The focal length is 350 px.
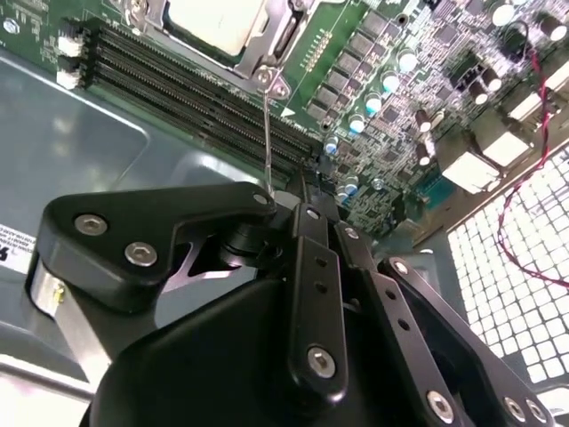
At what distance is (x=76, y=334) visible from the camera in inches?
2.66

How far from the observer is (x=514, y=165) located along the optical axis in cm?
17.2

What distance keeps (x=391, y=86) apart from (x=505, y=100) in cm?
5.7

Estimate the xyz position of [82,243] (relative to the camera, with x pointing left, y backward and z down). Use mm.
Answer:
(38, -66, 6)

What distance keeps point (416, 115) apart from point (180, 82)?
132 millimetres

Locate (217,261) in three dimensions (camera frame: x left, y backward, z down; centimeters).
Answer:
(2.0, -10.9, 1.5)

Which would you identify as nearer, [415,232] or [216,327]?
[216,327]

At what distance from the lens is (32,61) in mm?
207

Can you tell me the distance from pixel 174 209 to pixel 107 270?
0.086 feet

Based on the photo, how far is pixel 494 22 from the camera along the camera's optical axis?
0.491ft

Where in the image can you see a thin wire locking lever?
[267, 127]

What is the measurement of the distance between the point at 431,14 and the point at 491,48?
33 mm

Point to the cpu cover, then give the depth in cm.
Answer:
(271,40), 17.2 cm

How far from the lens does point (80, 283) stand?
68mm

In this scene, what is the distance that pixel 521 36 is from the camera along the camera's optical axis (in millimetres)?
154

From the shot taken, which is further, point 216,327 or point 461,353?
point 461,353

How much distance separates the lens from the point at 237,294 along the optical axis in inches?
3.10

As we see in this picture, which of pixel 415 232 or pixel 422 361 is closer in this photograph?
pixel 422 361

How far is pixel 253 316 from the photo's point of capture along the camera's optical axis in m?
0.074
